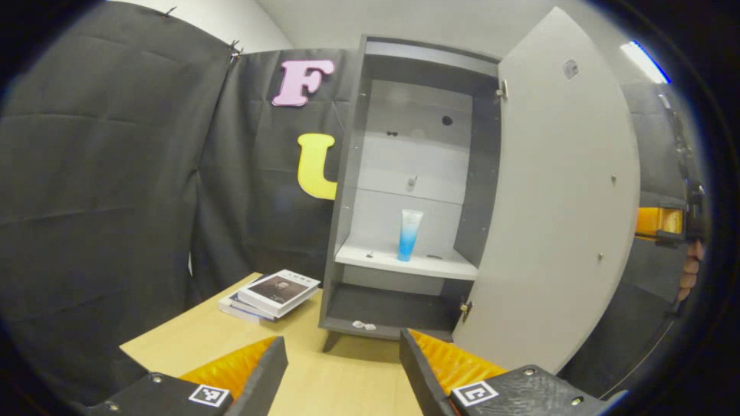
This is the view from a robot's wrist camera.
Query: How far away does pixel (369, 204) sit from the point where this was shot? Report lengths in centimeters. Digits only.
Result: 86.0
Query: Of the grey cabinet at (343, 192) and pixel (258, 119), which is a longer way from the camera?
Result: pixel (258, 119)
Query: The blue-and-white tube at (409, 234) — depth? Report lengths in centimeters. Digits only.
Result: 59.2
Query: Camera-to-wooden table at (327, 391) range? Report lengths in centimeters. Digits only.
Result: 41.6
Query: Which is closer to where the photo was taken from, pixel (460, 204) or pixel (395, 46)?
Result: pixel (395, 46)
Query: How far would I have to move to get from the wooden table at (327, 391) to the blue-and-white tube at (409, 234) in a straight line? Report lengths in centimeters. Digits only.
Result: 49.1
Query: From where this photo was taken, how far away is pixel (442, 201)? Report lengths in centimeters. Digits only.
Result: 85.4
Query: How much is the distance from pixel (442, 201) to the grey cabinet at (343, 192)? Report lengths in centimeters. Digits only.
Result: 45.1
